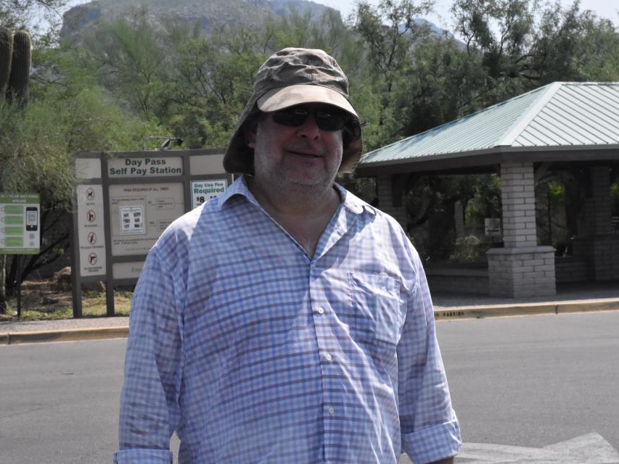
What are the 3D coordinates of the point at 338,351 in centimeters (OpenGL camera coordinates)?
(7, -29, -222)

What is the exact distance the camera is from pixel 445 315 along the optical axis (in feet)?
47.3

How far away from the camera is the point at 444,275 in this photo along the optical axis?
19804mm

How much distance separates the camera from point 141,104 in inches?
1423

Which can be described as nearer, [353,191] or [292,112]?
[292,112]

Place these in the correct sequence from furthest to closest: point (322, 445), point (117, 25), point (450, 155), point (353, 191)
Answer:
point (117, 25) → point (353, 191) → point (450, 155) → point (322, 445)

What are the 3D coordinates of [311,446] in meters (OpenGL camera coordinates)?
(0.01, -0.51, -2.17)

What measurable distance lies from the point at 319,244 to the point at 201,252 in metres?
0.30

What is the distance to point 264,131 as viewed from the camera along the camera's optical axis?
2.46m

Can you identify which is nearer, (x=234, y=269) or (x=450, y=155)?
(x=234, y=269)

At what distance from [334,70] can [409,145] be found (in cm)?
1844

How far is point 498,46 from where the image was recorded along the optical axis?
2875 centimetres

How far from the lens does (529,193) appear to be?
55.3 feet

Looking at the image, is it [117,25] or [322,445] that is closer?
[322,445]

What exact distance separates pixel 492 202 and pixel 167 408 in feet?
86.6

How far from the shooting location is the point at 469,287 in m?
18.6

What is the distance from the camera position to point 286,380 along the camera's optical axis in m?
2.20

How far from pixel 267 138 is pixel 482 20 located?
27.4 meters

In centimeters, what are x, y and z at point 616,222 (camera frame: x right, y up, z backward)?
(810, 26, -2399)

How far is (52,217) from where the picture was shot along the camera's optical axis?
22956 mm

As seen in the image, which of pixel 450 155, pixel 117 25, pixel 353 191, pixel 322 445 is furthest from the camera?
pixel 117 25

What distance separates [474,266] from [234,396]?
19.8 metres

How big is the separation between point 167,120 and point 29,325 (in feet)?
61.7
